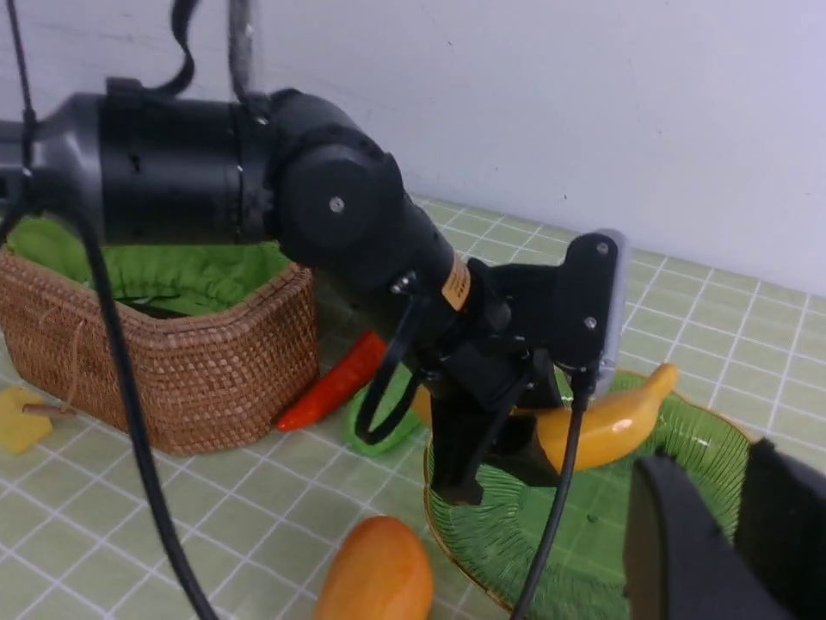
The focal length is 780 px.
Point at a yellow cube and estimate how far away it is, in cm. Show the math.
Pixel: (14, 417)
Edge pixels: (0, 392), (37, 442)
Span in the image = √((37 - 0)² + (442 - 392)²) = 62 px
Physical span ≈ 5.2 cm
Distance = focal length × physical span / span in the image = 780 × 5.2 / 62 = 65.4 cm
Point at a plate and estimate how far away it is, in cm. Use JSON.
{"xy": [689, 448], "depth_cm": 59.0}
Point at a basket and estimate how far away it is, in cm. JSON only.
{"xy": [200, 362], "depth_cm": 55.1}
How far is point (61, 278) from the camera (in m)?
0.592
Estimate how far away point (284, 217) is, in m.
0.324
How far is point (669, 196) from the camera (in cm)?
81.7
